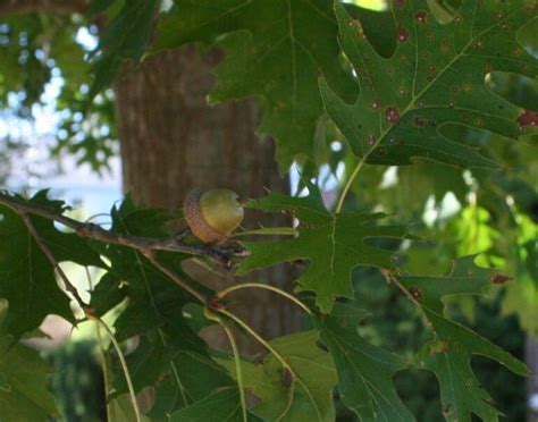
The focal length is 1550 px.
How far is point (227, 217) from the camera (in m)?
0.56
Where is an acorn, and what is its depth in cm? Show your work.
Position in the image: (212, 213)
Opposite edges: (183, 208), (242, 218)
Apparent size = sqrt((242 - 183)^2 + (218 - 208)^2) = 60 px
Real size: about 2.2 cm
Distance = focal length * real size / apparent size = 1550 * 2.2 / 60 = 56.8 cm
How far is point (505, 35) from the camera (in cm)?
55.4
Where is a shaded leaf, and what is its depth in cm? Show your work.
Position in the image: (322, 245)
Opposite edges: (242, 243), (391, 253)
Apparent size = sqrt((391 - 242)^2 + (253 - 243)^2) = 149 px
Real size: about 5.2 cm
Distance = focal length * real size / apparent size = 1550 * 5.2 / 149 = 54.1 cm
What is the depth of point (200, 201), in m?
0.56
